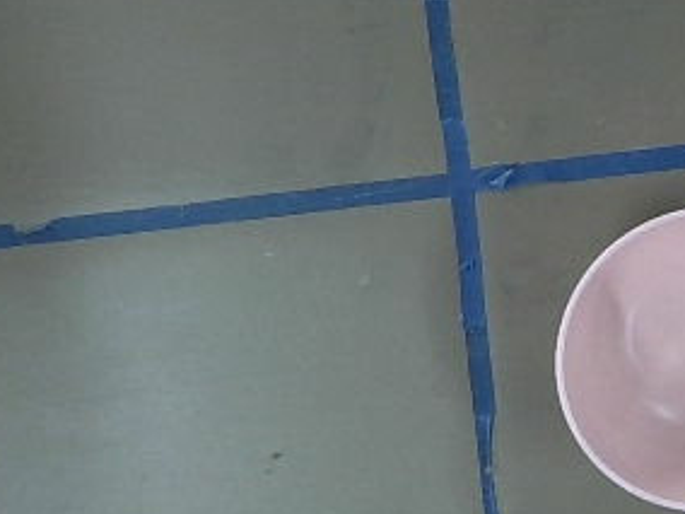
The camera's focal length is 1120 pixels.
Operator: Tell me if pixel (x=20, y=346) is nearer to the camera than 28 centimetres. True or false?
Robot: false
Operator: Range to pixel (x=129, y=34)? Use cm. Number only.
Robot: 47.6
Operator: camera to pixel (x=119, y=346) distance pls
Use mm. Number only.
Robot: 496
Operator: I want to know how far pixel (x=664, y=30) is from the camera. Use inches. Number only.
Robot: 17.5
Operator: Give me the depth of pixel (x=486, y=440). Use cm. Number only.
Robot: 48.2
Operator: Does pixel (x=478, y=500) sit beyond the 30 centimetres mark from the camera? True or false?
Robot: true
